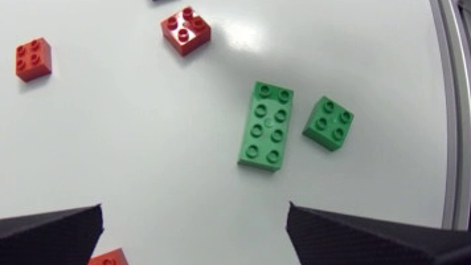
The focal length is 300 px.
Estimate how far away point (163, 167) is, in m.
0.23
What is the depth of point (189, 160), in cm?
23.4
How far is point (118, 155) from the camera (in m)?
0.24
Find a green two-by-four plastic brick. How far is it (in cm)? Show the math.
Position in the image: (269, 111)
Edges: (247, 122), (287, 131)
Size in pixels = √((287 − 247)² + (131 − 122)²) = 41 px
Real size ≈ 3.1 cm
Depth = focal length × real size ÷ size in pixels = 300 × 3.1 ÷ 41 = 22.7 cm
